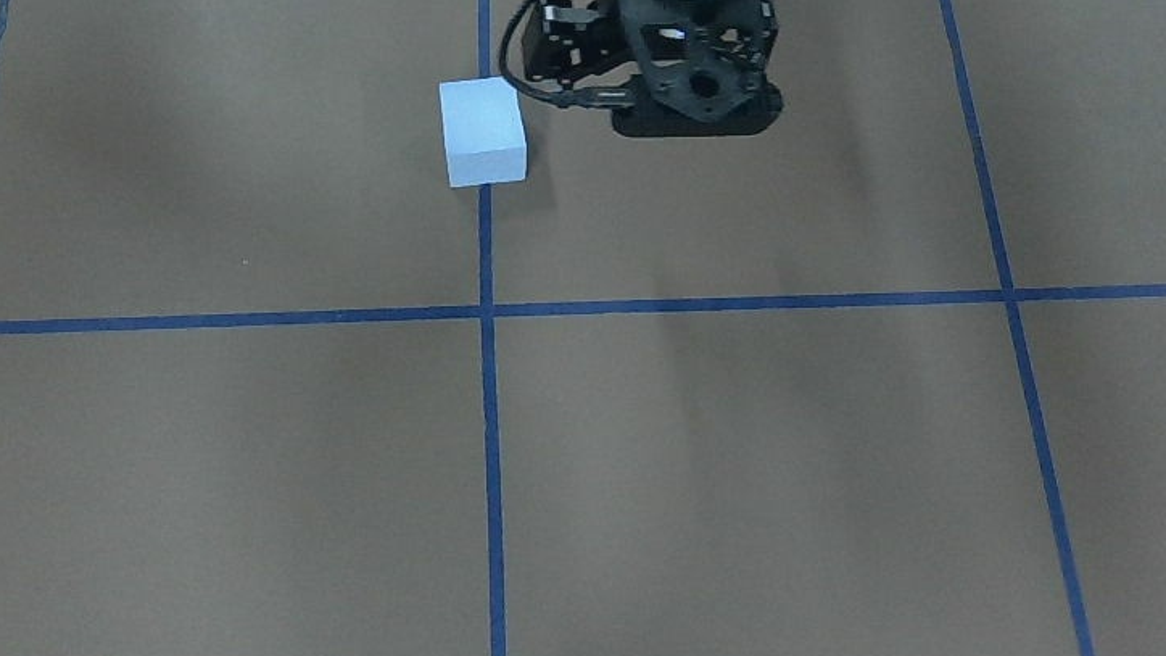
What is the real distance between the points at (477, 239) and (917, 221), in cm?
34.8
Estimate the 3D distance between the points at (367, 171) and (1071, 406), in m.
0.56
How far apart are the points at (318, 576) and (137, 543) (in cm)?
12.5
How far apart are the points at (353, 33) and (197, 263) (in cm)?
22.8
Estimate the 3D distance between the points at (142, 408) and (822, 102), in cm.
57.6
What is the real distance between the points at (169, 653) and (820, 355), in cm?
49.7
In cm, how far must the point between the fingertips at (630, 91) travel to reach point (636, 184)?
16.0
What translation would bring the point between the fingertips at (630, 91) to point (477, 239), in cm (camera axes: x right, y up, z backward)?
-11.1, -10.5, -12.1
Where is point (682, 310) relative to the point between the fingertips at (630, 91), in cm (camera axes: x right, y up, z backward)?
4.5, -15.8, -10.8
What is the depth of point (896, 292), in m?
0.85
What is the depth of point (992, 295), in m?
0.86
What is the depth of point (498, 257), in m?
0.85
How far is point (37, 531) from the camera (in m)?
0.76
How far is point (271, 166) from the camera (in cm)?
87.5
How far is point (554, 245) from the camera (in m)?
0.85
